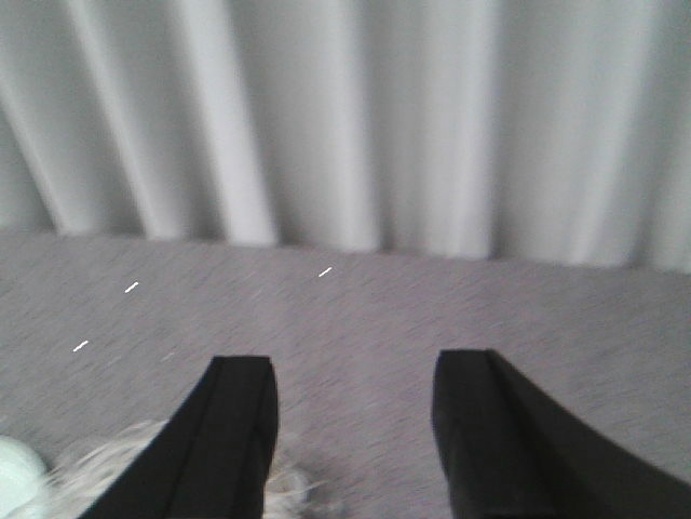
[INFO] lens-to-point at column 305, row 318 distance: 22.4 inches
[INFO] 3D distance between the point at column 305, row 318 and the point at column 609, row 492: 20.1 inches
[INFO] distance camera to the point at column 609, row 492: 2.6 inches
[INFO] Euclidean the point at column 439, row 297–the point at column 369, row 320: 3.4 inches
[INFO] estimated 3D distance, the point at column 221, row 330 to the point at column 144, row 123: 10.9 inches
